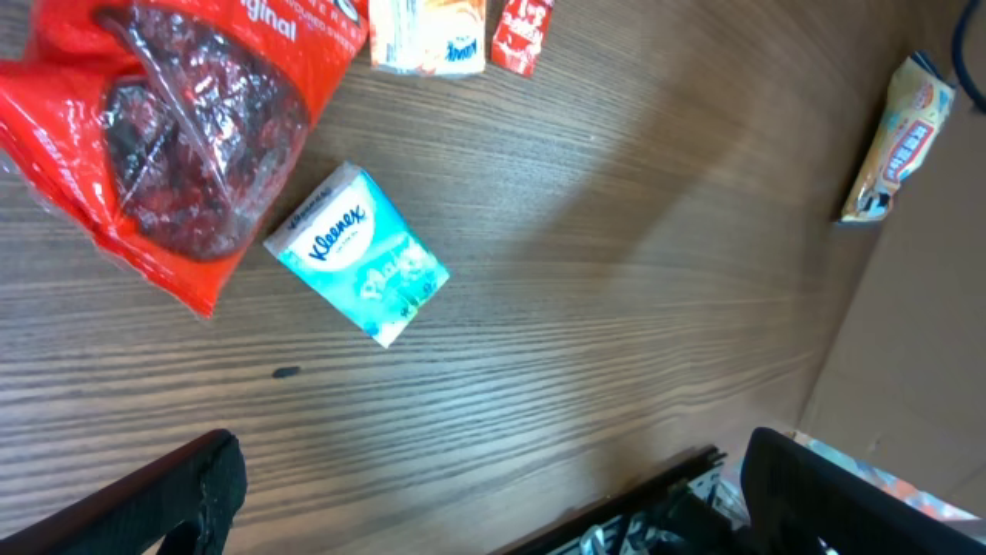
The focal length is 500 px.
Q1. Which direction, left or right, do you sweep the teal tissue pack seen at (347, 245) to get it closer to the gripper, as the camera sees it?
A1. right

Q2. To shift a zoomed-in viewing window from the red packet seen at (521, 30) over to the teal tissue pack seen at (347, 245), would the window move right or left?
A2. left

